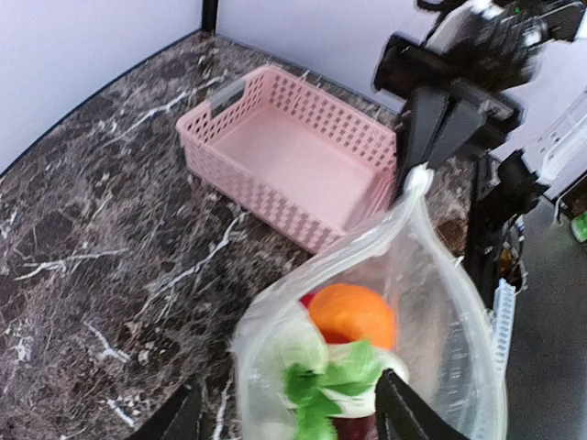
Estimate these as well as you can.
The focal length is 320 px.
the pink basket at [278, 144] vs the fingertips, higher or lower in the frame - Higher
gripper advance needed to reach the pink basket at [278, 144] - 43.3 cm
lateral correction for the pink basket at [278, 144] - Left
